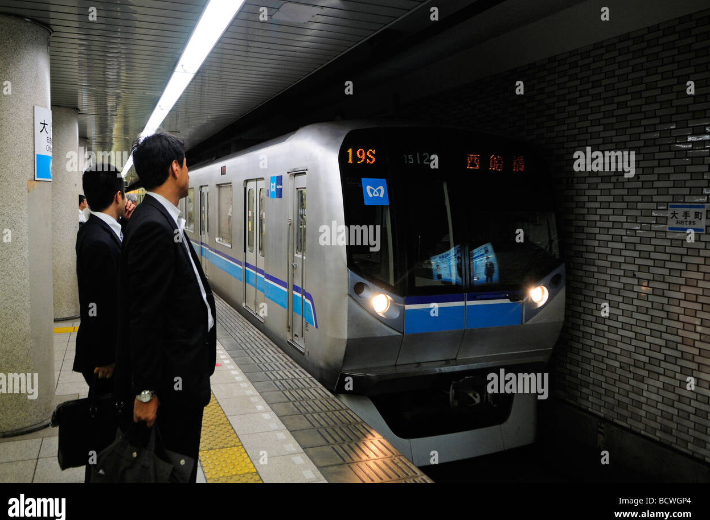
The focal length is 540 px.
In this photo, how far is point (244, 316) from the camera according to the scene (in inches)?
295

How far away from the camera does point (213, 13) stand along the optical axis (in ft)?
14.6

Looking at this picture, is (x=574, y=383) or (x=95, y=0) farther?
(x=574, y=383)

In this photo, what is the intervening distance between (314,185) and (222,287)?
5010mm

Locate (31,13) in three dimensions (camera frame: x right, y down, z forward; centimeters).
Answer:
(-240, -183, 402)

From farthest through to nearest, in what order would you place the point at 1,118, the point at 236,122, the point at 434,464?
the point at 236,122, the point at 434,464, the point at 1,118

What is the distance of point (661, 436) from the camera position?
4.45 meters

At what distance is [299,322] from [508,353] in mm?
1905

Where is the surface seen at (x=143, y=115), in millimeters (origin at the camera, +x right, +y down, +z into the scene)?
(-3635, -2485, 9304)

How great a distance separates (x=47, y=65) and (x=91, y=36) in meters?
0.90

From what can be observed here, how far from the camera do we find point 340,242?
13.5ft

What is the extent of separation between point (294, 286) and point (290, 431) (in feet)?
5.77

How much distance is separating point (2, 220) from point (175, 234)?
2.48m

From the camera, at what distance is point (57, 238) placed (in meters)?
7.90

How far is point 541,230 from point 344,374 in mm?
2146

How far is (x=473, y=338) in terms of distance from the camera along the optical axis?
14.7 feet

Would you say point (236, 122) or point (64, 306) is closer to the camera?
point (64, 306)

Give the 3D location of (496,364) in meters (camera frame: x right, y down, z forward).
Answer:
(1.21, 0.89, 4.66)

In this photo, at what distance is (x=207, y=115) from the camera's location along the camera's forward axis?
9.39m

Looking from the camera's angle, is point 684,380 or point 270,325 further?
point 270,325

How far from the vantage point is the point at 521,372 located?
15.8 ft

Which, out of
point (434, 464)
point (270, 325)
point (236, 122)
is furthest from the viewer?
point (236, 122)

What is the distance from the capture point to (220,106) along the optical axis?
862 centimetres
